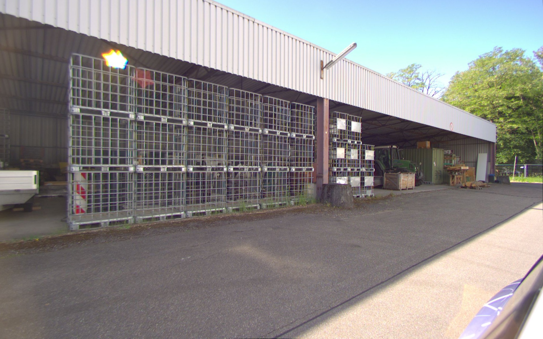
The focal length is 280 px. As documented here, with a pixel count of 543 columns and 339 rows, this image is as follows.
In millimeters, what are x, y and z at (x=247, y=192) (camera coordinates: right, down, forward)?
(-686, 865, 9502)

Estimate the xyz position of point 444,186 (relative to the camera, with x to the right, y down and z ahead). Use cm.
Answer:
(1212, 136, 1932)

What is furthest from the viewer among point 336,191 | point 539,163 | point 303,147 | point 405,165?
point 539,163

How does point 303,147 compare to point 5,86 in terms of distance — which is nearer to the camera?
point 303,147

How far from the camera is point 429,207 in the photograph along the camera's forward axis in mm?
9894

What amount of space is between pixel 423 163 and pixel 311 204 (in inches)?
534

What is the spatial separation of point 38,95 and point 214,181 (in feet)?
38.2

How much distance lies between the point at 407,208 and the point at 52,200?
40.6 feet

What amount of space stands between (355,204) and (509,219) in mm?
4221

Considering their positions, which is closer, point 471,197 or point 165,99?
point 165,99

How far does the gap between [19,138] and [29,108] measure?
6.24 ft

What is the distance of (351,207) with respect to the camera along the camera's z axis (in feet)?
31.0

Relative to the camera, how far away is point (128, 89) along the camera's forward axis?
622 cm

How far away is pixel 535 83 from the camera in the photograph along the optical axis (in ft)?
108

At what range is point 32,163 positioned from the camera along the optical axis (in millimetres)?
13228

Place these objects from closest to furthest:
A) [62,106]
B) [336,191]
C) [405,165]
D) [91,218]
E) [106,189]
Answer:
1. [91,218]
2. [106,189]
3. [336,191]
4. [62,106]
5. [405,165]

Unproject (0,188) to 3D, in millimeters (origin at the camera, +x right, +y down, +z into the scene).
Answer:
(-5767, 469, 6069)

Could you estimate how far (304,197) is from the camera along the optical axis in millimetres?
9866

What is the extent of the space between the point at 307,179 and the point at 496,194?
10.6m

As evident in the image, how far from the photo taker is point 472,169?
24.4 metres

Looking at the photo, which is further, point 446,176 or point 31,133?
point 446,176

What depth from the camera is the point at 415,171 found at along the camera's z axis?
17423mm

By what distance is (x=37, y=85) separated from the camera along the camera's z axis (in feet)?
41.2
